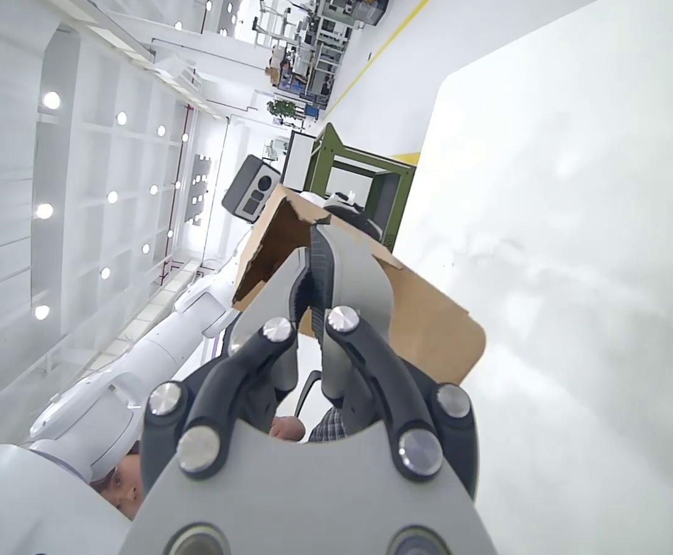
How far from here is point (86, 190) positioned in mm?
3779

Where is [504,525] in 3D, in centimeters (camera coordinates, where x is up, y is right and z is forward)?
(-26.9, 18.1, 32.8)

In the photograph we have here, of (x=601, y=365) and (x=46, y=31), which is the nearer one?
(x=601, y=365)

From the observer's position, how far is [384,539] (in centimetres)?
5.0

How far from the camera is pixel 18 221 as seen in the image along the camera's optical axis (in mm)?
3044

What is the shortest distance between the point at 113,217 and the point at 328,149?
16.476 ft

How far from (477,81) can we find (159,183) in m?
6.270

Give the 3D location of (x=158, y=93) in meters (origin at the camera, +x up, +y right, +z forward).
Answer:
(3.252, -3.176, 4.656)

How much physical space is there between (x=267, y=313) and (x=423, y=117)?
2107 millimetres

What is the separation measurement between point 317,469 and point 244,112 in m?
6.471

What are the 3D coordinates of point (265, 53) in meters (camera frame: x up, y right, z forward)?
(3.364, -1.067, 3.961)

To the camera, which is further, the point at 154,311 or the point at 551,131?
the point at 154,311

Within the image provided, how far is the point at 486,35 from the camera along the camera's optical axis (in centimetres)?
133.2

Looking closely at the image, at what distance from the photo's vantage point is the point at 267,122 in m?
5.351

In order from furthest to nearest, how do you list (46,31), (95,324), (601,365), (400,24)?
(95,324), (46,31), (400,24), (601,365)

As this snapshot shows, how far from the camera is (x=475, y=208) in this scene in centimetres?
43.3

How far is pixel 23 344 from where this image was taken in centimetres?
341.4

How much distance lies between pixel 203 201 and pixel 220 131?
1.462m

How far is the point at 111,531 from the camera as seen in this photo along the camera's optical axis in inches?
11.45

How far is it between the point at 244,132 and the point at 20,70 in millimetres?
3423

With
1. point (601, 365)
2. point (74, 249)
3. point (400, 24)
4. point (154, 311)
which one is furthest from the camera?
point (154, 311)

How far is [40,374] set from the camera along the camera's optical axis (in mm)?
3655

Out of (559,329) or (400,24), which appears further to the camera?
(400,24)
